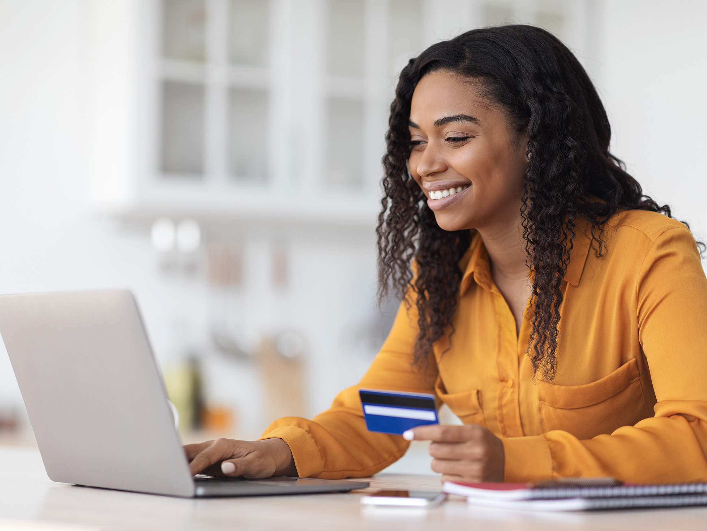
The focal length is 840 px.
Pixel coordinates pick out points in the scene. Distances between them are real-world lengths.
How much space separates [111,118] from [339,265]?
109 cm

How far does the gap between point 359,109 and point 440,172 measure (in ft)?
5.67

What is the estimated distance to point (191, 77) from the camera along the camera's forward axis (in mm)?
2893

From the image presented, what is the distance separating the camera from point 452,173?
4.82ft

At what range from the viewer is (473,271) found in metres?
1.55

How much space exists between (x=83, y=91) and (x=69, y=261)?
624 mm

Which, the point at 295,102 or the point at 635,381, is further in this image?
the point at 295,102

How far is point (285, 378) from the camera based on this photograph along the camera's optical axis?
129 inches

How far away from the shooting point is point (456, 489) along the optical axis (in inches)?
37.8

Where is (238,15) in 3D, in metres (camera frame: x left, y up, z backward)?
(0.41, 0.88, -2.96)

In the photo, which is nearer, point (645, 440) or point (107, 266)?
point (645, 440)

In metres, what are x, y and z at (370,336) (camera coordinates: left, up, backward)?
(-0.07, -0.29, -3.46)

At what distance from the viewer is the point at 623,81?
261 centimetres

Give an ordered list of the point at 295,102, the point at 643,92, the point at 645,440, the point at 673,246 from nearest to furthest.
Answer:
the point at 645,440 → the point at 673,246 → the point at 643,92 → the point at 295,102

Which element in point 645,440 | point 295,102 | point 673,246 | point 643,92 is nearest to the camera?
point 645,440

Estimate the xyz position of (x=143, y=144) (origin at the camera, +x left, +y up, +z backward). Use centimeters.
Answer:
(69, 40, -277)

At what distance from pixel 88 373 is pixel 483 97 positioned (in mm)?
815

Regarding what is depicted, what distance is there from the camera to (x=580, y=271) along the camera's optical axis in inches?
54.7

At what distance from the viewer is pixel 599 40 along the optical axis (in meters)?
3.23

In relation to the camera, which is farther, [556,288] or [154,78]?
[154,78]

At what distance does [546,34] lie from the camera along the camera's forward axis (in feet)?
4.86

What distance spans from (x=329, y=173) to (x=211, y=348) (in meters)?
0.83

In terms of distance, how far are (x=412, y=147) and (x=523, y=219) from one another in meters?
0.30
